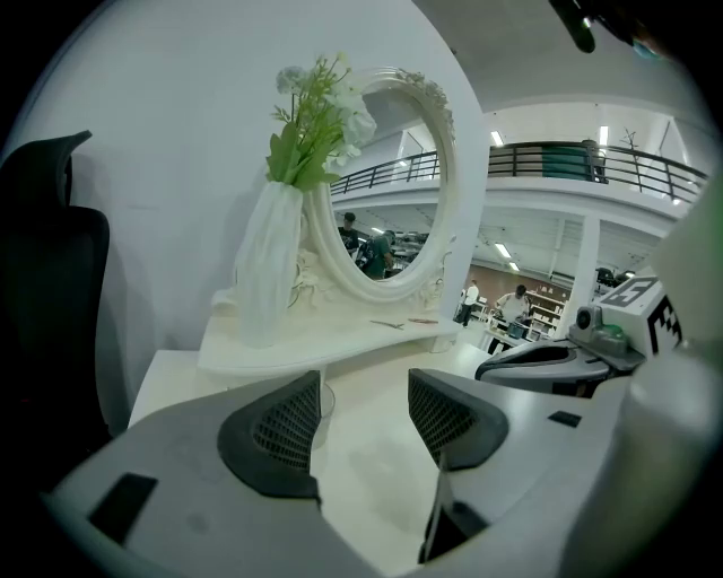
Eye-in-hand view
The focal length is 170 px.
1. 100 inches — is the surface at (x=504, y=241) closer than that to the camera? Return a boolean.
false
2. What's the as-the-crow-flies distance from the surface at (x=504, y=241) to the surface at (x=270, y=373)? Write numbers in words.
two hundred five inches
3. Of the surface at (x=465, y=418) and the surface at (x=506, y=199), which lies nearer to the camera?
the surface at (x=465, y=418)
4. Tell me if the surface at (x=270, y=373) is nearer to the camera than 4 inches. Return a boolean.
false
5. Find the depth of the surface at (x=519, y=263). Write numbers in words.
one hundred fifty-six inches
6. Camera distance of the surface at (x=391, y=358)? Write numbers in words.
seventeen inches
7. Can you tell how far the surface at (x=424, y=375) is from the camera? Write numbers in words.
three inches
